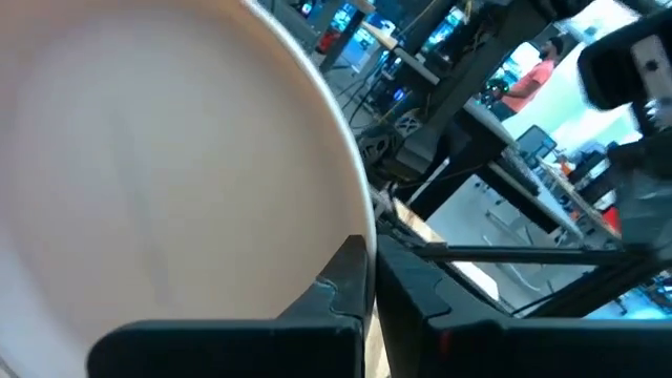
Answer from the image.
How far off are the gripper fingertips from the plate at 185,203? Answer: About 7.6cm from the plate at 185,203.
